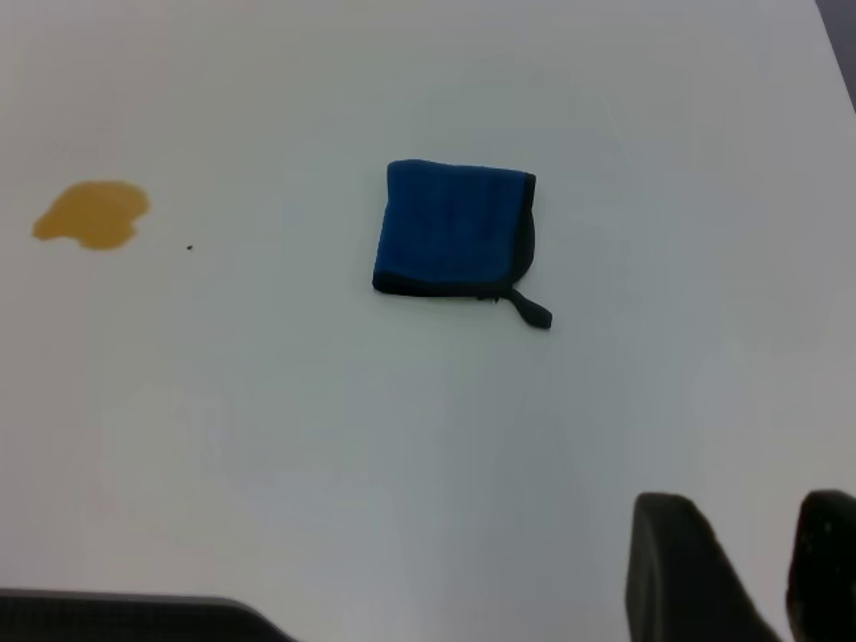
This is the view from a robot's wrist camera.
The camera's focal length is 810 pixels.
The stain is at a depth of 59.9 centimetres.
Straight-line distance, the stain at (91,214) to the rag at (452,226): 26.4 centimetres.
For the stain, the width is 7.4 centimetres.
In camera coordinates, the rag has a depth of 57.4 centimetres.
